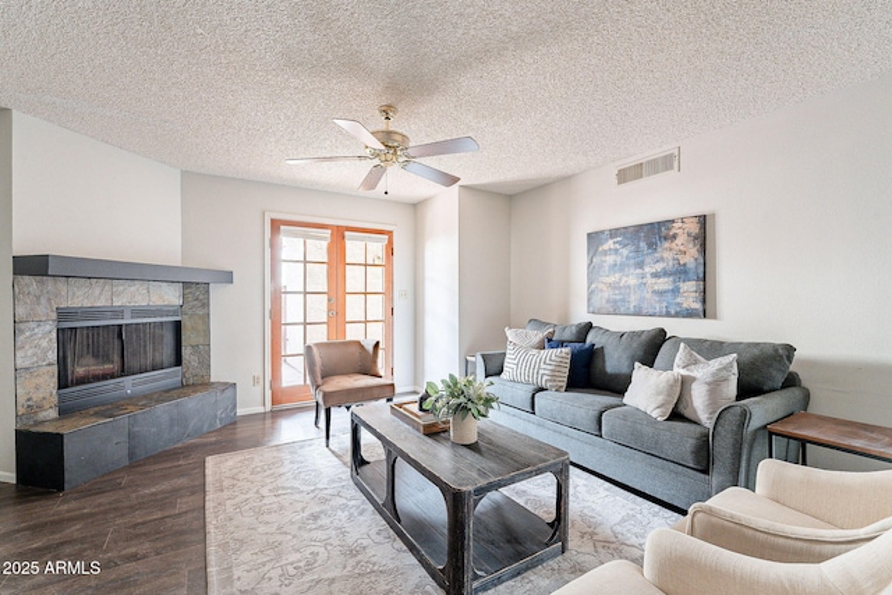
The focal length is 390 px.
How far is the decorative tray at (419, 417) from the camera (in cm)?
235.5
